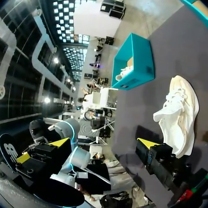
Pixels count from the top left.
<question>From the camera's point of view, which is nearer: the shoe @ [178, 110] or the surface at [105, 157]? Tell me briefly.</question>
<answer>Pretty sure it's the shoe @ [178, 110].</answer>
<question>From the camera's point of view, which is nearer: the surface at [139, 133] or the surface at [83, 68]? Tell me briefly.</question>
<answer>Pretty sure it's the surface at [139, 133].</answer>
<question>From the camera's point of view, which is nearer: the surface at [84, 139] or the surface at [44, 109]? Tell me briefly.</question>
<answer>Pretty sure it's the surface at [84, 139].</answer>
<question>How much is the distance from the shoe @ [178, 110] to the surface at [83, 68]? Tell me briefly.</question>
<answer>My estimate is 7.24 m.</answer>
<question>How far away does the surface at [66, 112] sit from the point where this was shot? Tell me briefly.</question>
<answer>Roughly 6.59 m from the viewpoint.</answer>
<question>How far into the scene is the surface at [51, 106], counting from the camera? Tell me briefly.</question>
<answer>I'd say 6.41 m.</answer>
